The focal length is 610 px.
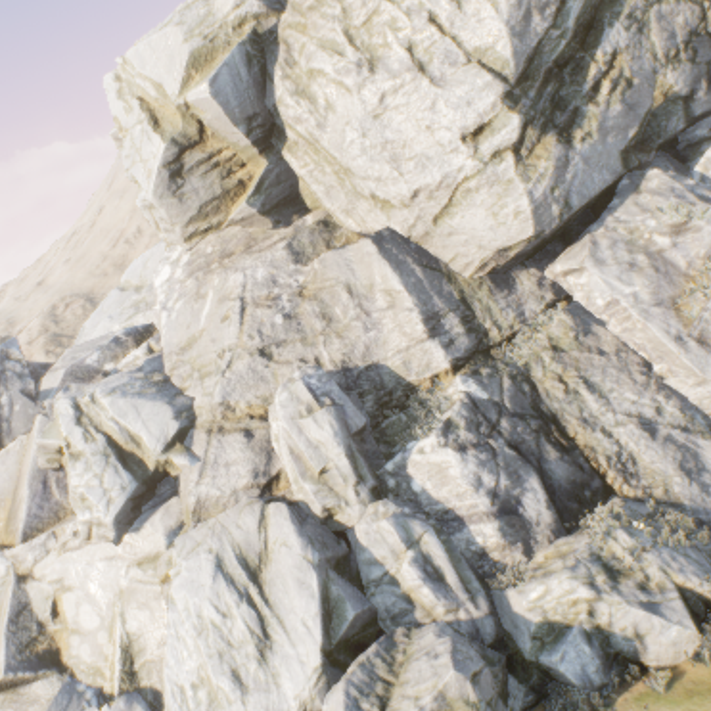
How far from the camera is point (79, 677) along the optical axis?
15997 millimetres

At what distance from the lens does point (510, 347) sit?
60.3 ft

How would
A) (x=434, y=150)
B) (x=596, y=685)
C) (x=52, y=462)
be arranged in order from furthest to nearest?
(x=52, y=462) → (x=434, y=150) → (x=596, y=685)

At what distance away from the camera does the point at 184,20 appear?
21228mm

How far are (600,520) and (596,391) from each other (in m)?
3.93

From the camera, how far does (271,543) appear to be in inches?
626

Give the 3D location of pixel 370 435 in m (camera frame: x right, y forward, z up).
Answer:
(0.28, 17.21, -2.17)

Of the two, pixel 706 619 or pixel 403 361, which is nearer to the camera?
pixel 706 619

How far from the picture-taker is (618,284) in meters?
18.1

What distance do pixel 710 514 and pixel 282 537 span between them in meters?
9.98

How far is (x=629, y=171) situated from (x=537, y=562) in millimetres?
11698

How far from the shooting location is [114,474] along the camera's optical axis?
18.0 m

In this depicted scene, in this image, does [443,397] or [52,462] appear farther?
[52,462]

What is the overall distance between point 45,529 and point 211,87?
15693mm

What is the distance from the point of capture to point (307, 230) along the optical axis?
21.6m

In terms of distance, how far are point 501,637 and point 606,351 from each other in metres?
8.15

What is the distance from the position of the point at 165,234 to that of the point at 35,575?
1406cm

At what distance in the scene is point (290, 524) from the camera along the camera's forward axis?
15807 mm

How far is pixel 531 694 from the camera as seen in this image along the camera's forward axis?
538 inches

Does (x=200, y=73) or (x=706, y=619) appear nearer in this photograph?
(x=706, y=619)

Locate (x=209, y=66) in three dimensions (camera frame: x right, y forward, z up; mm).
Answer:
(-5285, 21107, 10413)

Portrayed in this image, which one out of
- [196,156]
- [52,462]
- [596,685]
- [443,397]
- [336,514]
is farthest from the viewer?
[196,156]

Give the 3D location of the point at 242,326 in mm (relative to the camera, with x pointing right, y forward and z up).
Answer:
(-3860, 20052, 987)
